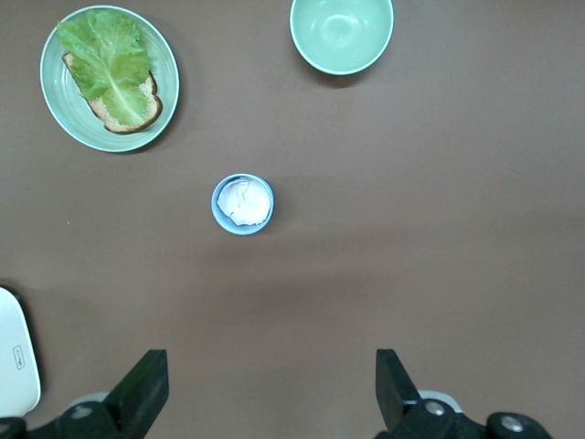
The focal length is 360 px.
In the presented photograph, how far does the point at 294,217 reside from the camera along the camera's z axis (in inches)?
22.17

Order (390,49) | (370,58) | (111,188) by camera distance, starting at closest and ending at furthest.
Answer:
(370,58)
(390,49)
(111,188)

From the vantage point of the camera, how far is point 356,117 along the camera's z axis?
535 millimetres

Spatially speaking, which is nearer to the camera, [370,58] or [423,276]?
[370,58]

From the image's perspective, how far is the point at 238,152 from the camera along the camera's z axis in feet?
1.795

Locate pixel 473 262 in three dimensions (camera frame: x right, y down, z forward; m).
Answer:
(0.289, 0.064, 0.570)

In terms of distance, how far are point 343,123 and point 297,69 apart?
104 millimetres

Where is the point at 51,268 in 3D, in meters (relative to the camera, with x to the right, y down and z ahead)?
(-0.407, 0.075, 0.586)

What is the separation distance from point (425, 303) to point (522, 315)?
0.164 m

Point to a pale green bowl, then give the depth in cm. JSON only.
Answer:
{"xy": [340, 34], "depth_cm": 50.7}

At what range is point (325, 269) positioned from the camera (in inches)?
22.71

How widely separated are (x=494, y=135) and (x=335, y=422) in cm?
54.8

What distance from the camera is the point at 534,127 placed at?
532 millimetres

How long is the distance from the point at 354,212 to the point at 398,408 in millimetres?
455

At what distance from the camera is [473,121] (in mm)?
532

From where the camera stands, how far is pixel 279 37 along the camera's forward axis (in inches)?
20.37

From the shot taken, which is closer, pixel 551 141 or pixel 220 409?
pixel 551 141

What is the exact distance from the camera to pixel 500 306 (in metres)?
0.582
